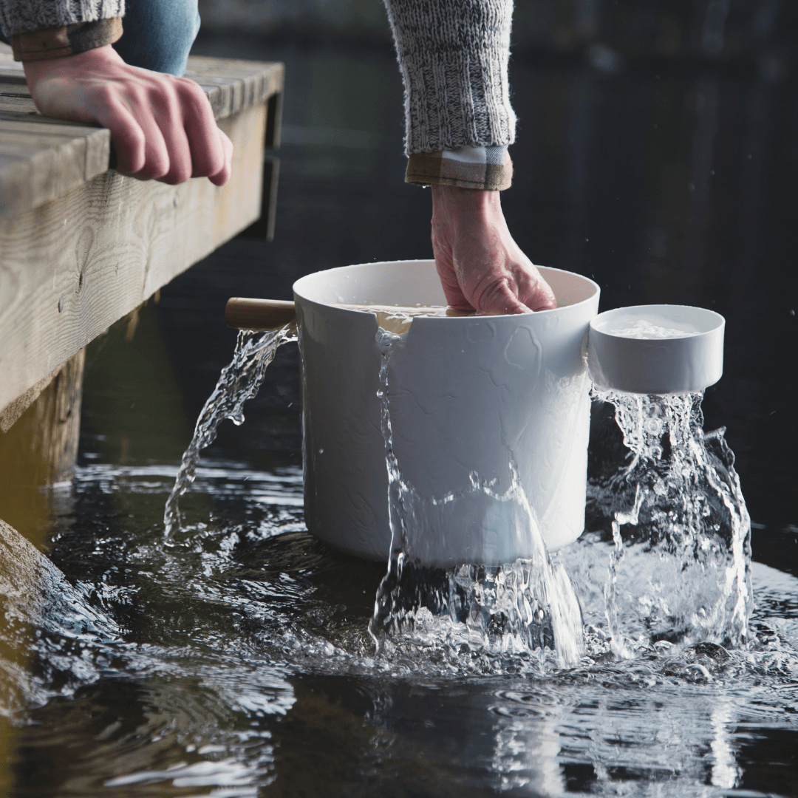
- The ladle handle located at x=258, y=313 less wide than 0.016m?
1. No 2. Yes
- 1
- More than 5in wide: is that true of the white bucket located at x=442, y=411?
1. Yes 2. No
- 1
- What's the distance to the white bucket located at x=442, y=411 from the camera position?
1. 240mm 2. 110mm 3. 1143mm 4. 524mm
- 3
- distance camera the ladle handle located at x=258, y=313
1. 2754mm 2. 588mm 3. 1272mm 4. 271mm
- 3
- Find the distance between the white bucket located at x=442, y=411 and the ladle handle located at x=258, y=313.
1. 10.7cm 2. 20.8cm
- 2
